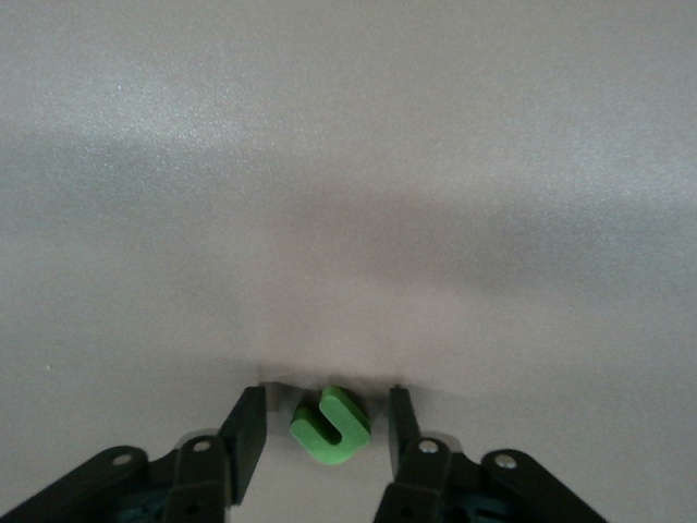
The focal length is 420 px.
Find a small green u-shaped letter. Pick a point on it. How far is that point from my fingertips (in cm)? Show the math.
Where the fingertips would meet: at (325, 425), depth ≈ 16.4 cm
Small green u-shaped letter: at (332, 438), depth ≈ 15.5 cm
Forward = object depth − fingertip depth = 15.5 − 16.4 = -0.9 cm
Right of the fingertips ≈ 0.3 cm
Down from the fingertips ≈ 0.1 cm
Straight-line distance = √(forward² + right² + down²) = √((-0.9)² + 0.3² + 0.1²) = 1.0 cm
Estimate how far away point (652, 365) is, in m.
0.148
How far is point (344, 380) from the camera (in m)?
0.155
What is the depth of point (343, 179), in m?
0.141
